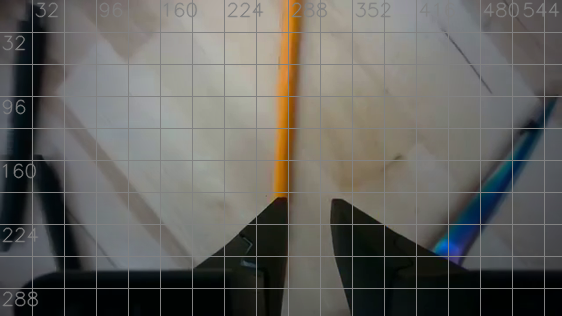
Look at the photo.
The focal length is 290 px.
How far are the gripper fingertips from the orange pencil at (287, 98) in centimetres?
I'd put it at 5.6 centimetres.
